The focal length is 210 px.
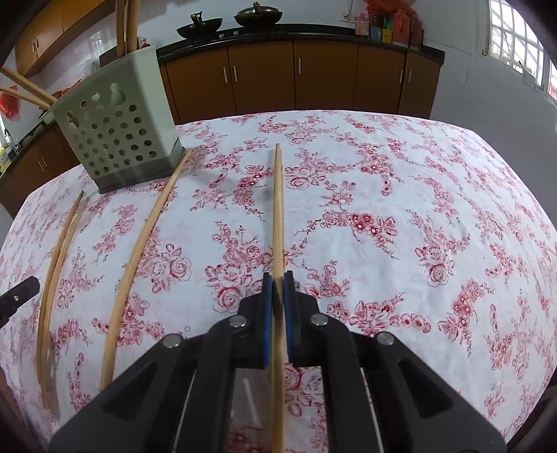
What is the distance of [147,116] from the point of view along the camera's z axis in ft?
0.50

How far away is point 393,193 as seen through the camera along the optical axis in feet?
0.58

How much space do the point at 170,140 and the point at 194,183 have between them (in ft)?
0.20

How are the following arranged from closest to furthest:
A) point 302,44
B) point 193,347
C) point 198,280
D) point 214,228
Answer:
point 193,347, point 198,280, point 214,228, point 302,44

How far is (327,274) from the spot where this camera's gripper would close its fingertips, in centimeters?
3.1

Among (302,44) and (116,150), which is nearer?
(116,150)

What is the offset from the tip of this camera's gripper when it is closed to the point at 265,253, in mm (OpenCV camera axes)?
(-9, -19, 15)

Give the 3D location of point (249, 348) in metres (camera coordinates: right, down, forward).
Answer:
(-0.010, 0.042, 0.065)

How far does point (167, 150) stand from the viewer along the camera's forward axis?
0.19m

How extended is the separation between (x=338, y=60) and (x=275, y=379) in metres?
1.45

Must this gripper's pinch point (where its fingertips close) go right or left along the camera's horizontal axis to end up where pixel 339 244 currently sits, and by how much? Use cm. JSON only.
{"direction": "right", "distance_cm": 4.2}

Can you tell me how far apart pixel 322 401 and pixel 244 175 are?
0.19 meters

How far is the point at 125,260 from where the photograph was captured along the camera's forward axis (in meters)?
0.14

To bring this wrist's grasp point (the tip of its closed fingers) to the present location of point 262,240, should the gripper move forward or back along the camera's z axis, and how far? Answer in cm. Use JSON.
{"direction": "forward", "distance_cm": 2.1}

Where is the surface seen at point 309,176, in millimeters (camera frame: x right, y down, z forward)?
(29, -48, 194)

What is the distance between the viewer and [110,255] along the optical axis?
0.15 m

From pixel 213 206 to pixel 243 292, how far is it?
83mm

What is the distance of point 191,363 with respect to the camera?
0.198ft

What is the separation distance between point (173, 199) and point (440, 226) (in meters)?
0.25

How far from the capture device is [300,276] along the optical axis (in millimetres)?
132

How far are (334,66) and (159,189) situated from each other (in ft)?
4.34

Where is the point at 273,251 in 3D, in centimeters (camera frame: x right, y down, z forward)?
(-0.3, 1.6, 14.5)

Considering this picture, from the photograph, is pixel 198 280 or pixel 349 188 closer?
pixel 198 280

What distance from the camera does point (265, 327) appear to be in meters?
0.07

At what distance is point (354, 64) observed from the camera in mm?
987

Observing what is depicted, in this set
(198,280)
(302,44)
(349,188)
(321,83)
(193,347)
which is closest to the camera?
(193,347)

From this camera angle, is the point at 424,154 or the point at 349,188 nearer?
the point at 349,188
